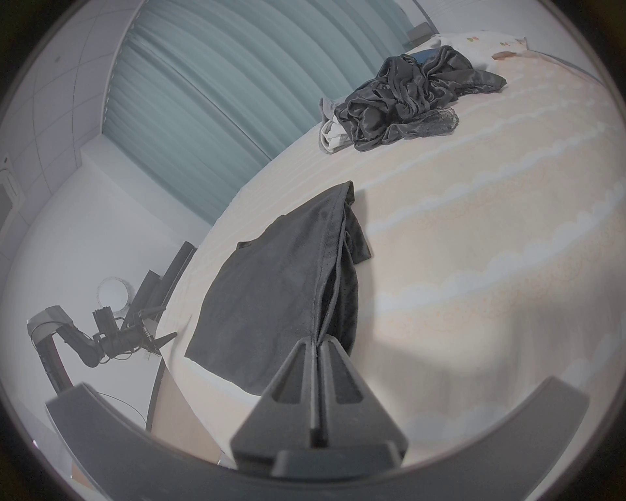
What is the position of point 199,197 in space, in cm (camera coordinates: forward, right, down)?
(201.3, -155.5, -73.3)

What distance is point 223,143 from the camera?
1408 mm

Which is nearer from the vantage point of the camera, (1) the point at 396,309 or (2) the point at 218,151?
(1) the point at 396,309

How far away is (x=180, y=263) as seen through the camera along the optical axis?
2005 millimetres

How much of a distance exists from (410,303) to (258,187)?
824 mm

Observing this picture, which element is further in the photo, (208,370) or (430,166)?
(208,370)

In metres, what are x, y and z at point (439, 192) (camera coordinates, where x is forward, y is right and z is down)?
(0.119, 0.109, -0.049)

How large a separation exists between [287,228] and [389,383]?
0.597 feet

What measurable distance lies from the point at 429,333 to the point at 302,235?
0.134m

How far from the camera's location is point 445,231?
10.1 centimetres

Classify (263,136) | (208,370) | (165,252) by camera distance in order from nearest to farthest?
1. (208,370)
2. (263,136)
3. (165,252)

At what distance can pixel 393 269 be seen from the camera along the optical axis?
0.377 feet

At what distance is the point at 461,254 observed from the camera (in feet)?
0.282

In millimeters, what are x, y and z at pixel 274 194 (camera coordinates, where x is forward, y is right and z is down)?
(466, -108, -160)

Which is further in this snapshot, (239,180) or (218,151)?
(239,180)

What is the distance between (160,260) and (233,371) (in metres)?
2.838

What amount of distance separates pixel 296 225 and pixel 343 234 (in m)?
0.072

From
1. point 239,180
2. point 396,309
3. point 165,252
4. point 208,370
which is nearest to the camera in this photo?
point 396,309

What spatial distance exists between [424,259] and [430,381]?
0.075 meters

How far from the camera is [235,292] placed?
21.4cm

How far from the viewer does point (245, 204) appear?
70.1 centimetres

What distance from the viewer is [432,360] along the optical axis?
0.067 metres

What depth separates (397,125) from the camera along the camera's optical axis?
191 mm
